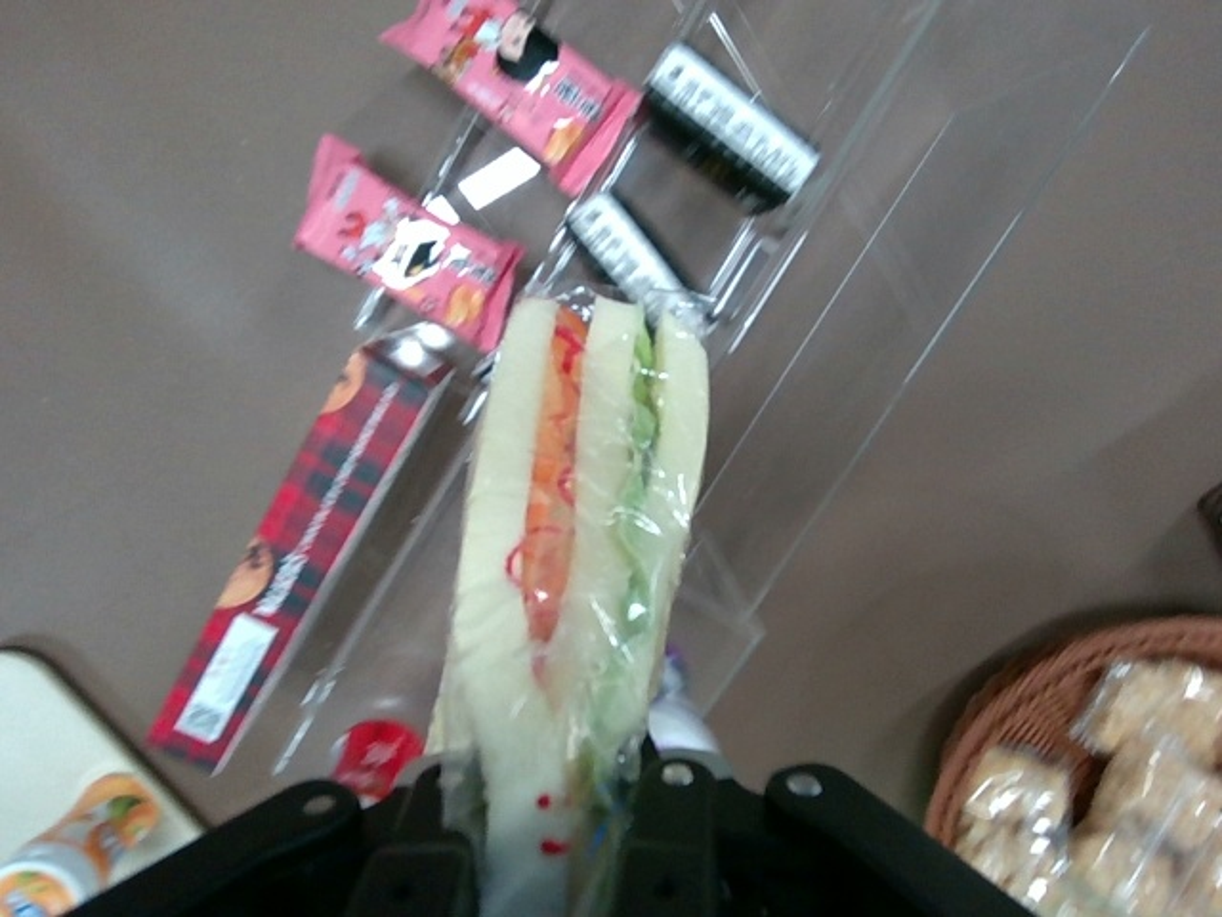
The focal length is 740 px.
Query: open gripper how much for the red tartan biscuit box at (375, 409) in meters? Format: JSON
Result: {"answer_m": 0.039}
